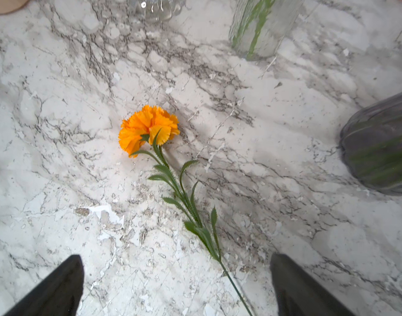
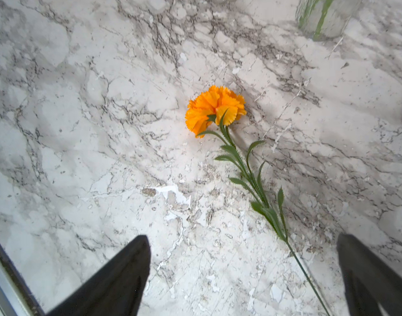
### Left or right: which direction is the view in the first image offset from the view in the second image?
right

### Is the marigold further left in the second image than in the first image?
no

